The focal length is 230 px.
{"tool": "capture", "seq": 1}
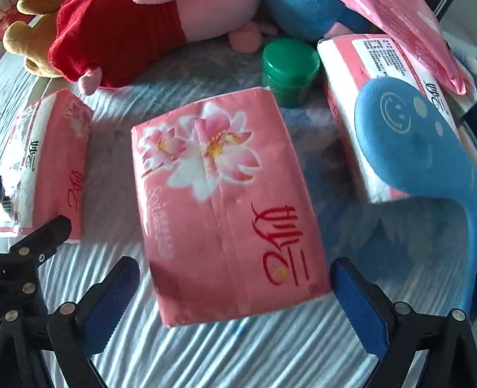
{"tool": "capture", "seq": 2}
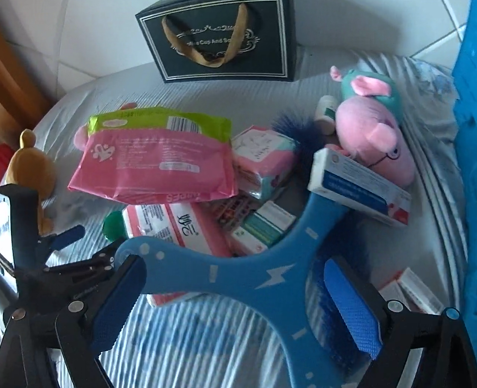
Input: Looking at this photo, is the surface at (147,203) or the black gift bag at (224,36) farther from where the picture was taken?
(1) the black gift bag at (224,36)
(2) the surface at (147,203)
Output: 1
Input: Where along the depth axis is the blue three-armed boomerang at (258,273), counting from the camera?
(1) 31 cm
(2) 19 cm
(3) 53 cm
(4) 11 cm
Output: 2
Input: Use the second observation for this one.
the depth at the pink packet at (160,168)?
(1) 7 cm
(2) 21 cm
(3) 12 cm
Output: 2
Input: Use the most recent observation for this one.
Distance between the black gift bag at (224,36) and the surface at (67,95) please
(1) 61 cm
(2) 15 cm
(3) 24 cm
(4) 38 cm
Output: 1
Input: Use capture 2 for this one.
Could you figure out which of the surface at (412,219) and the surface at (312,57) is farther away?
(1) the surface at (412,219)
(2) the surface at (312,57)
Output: 2
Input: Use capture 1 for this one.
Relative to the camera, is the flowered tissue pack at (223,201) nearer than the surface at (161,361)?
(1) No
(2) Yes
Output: 2
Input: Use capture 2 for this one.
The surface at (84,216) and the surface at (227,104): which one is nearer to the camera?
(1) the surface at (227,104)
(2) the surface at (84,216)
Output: 2
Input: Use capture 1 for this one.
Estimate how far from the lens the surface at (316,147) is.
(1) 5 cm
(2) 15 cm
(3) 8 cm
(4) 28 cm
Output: 2
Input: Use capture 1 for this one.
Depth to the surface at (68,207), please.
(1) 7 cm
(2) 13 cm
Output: 2
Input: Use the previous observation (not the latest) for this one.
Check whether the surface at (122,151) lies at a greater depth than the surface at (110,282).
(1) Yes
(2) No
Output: 1
